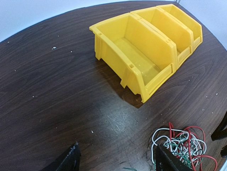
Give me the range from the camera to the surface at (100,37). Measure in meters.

It's roughly 0.207 meters from the lens.

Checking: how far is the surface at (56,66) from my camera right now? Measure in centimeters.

Estimated at 25.8 centimeters.

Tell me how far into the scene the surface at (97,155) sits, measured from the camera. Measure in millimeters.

Approximately 193 millimeters.

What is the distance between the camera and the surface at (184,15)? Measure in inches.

Around 13.0 inches.

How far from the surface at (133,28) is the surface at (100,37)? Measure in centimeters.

About 11.2 centimeters, straight-line.

